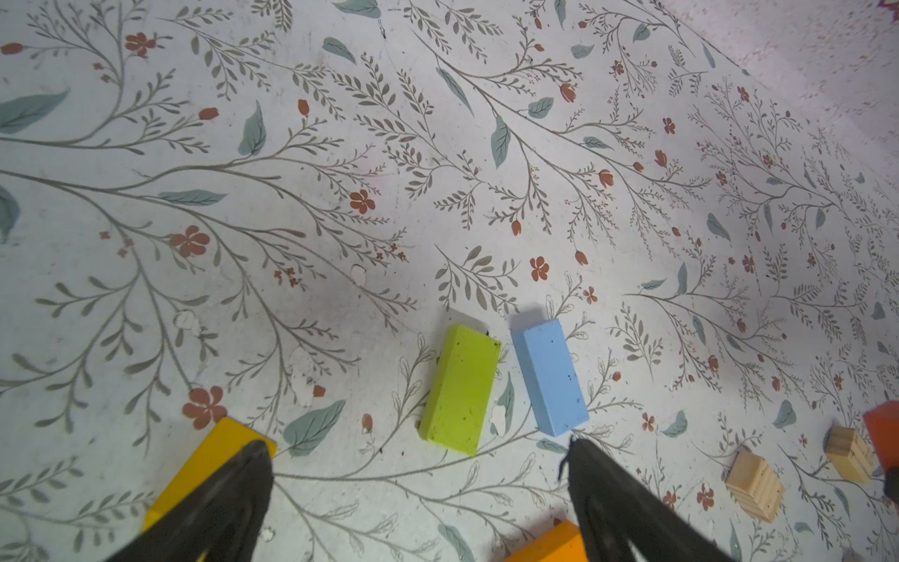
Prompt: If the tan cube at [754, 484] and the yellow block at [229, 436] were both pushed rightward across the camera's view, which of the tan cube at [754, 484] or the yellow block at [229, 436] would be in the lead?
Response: the tan cube

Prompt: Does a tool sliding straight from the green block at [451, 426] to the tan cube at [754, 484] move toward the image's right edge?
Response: yes

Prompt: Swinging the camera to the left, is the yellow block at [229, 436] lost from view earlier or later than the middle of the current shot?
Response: later

